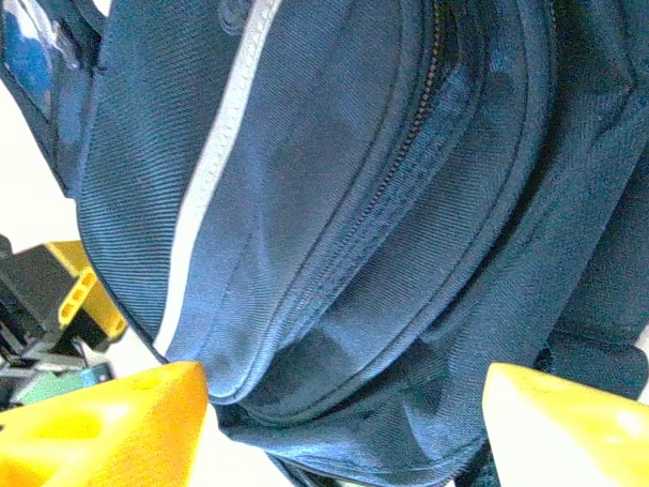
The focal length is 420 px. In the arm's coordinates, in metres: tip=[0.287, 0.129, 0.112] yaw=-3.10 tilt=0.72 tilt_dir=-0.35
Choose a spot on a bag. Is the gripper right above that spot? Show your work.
Bag: pixel (495, 200)
Going straight down, the gripper lands at: (465, 300)
Error right in the image ≈ 0.009 m
Error up in the image ≈ 0.036 m
Image right, in the arm's axes = (cos(yaw), sin(yaw)) = (cos(-3.10), sin(-3.10)) = (-0.999, -0.042)
Image up, in the arm's axes = (-sin(yaw), cos(yaw)) = (0.042, -0.999)
Move = error right × image right + error up × image up = 0.009 × (-0.999, -0.042) + 0.036 × (0.042, -0.999) = (-0.007, -0.036) m
New position = tip + move = (0.287, 0.129) + (-0.007, -0.036) = (0.280, 0.093) m
Distance to move = √((-0.007)² + (-0.036)²) = 0.037 m
Lined up (within 0.02 m)? 0.037 ≥ 0.02, so no
